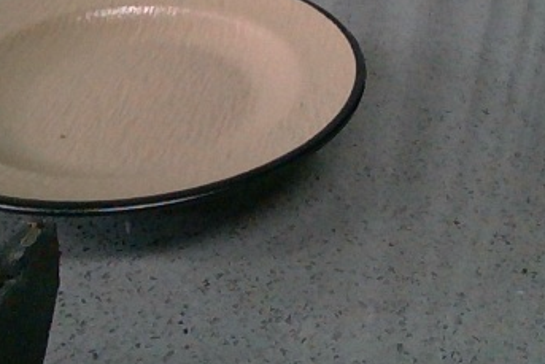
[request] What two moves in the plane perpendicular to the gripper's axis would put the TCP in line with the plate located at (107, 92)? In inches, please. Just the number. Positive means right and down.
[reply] (-3.3, 3.7)
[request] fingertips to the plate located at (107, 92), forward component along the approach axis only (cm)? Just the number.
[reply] 21.2
